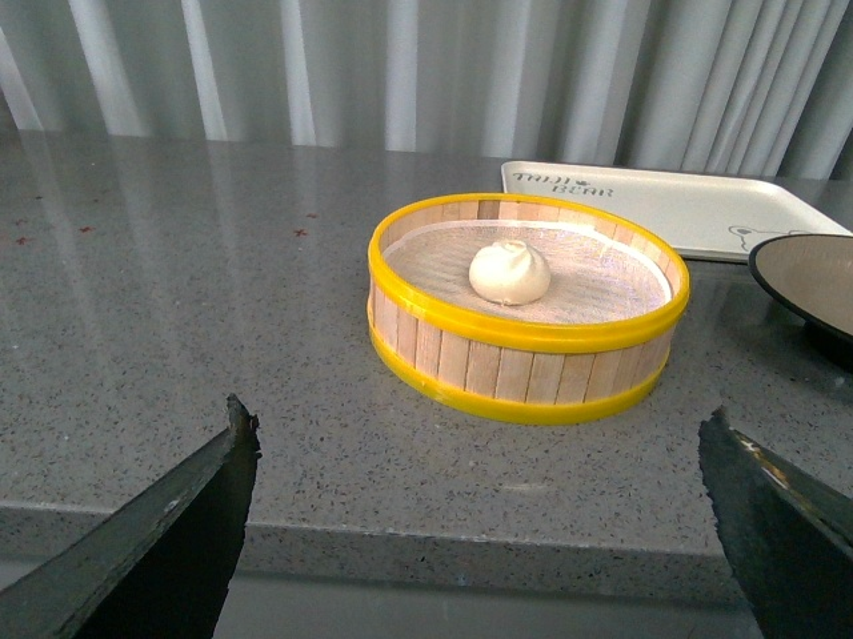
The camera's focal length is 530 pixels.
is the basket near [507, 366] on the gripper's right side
Yes

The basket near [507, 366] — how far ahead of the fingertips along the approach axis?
Approximately 6.5 in

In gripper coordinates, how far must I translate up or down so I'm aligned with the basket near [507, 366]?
Down 3.8 in

